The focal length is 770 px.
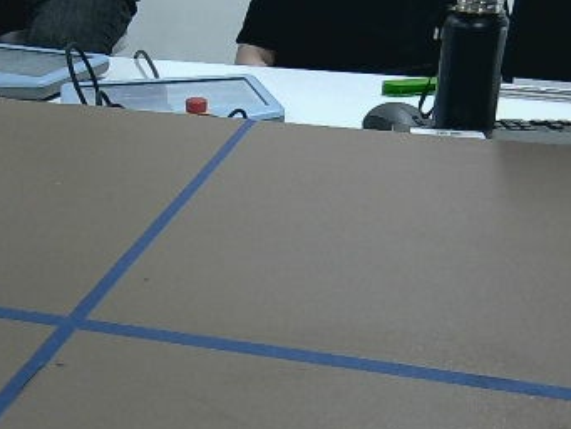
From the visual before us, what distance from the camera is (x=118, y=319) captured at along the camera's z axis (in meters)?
0.42

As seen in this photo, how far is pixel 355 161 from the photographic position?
664mm

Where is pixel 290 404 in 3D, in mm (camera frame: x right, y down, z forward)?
(2, 88, 352)

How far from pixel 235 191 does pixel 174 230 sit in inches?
3.22

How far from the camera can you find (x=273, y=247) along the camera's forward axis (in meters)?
0.51

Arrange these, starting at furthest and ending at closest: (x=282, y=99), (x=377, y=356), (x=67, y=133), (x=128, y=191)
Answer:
(x=282, y=99)
(x=67, y=133)
(x=128, y=191)
(x=377, y=356)

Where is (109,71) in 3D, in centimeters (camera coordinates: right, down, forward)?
(-31.2, -25.3, 138.1)

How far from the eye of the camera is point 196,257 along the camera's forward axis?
0.49m

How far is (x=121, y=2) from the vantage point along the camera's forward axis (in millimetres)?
1787

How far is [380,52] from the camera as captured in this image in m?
1.57

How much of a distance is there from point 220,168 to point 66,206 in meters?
0.14

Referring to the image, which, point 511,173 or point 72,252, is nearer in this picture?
point 72,252

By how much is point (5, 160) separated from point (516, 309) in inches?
16.85

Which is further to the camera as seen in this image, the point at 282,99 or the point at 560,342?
the point at 282,99

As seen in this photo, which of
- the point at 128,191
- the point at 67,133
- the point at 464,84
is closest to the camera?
the point at 128,191

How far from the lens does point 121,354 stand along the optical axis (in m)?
0.38

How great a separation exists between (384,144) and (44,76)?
705mm

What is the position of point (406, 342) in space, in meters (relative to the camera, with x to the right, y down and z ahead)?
(0.063, 0.067, 0.404)

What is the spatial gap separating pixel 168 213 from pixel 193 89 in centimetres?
63.2

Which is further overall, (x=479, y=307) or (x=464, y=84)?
(x=464, y=84)

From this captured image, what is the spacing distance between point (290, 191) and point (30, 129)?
10.79 inches

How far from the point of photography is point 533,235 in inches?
21.06

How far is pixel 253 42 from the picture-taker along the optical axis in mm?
1642
